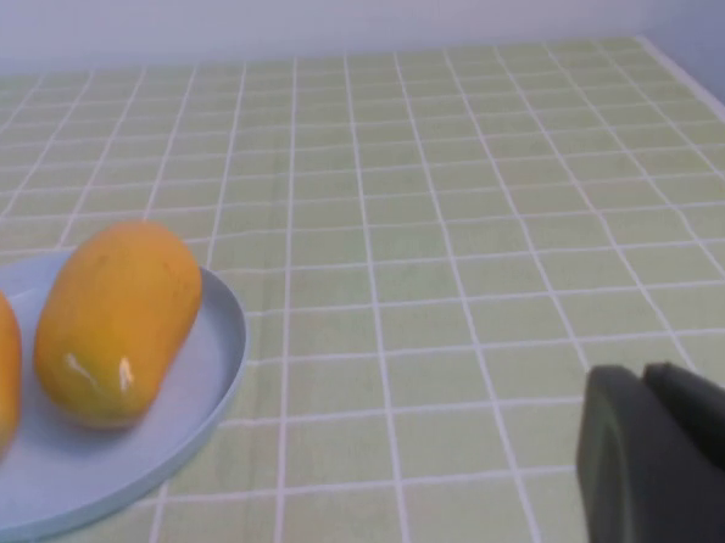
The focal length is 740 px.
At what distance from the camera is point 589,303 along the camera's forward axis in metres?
0.404

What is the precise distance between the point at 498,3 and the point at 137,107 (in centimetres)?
34.5

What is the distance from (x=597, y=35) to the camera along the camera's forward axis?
2.387 feet

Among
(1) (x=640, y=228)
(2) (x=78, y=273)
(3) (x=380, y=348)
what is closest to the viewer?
(2) (x=78, y=273)

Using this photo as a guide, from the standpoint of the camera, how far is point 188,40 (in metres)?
0.696

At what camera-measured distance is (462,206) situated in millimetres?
488

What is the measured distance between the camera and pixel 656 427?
3.58 inches

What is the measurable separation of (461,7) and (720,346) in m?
0.443

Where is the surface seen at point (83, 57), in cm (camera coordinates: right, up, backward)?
(-26.0, 19.9, -69.9)

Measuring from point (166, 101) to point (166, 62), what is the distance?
0.091 metres

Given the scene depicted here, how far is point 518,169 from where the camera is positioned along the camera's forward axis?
0.525m

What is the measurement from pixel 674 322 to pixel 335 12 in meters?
0.445

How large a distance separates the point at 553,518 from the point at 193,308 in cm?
19.1

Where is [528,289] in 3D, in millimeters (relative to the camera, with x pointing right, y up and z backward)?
(93, -10, -415)

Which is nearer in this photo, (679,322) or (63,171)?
(679,322)

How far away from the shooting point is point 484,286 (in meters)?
0.419

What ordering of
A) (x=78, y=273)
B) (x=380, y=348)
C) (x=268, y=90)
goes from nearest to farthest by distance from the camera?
1. (x=78, y=273)
2. (x=380, y=348)
3. (x=268, y=90)

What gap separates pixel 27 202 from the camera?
50.5cm

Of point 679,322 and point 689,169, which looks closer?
point 679,322

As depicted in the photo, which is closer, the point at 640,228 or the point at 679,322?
the point at 679,322

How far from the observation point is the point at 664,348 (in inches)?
14.70

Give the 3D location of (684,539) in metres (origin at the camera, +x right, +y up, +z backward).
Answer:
(0.027, -0.023, -0.062)

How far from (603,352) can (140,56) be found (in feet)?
1.722
